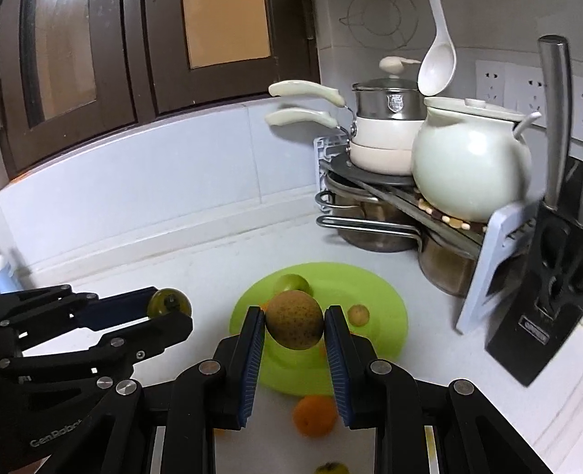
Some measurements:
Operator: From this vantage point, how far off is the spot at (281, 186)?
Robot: I'd say 584mm.
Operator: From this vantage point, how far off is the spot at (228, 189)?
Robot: I'd say 548mm.
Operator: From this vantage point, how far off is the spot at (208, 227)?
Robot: I'd say 551mm.
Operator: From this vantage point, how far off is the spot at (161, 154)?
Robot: I'd say 470mm.
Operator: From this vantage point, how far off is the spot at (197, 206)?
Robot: I'd say 541mm.
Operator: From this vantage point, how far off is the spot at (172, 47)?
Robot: I'd say 429mm.
